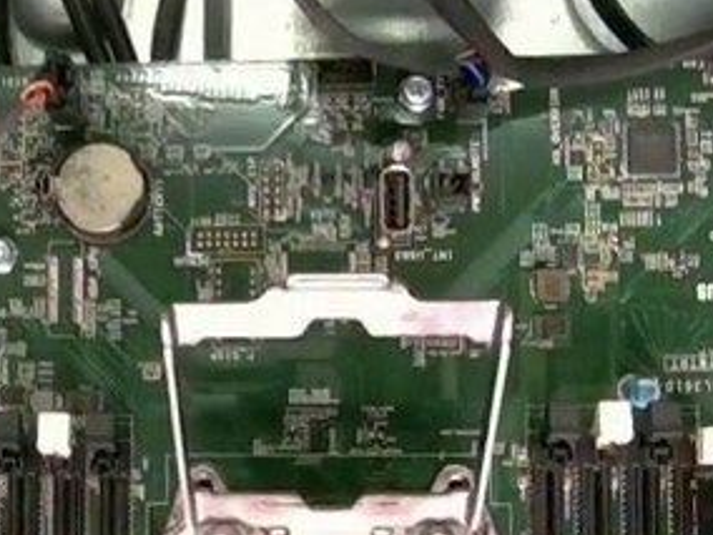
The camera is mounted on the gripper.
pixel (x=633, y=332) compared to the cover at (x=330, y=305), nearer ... The cover at (x=330, y=305).
